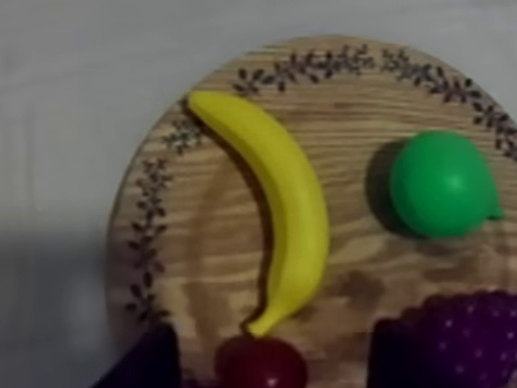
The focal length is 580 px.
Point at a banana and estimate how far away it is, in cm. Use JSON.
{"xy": [233, 116], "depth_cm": 36.0}
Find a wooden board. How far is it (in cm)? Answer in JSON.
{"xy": [356, 90], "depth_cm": 40.1}
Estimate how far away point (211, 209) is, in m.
0.381
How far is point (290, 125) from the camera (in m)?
0.396
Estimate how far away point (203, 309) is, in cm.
37.3
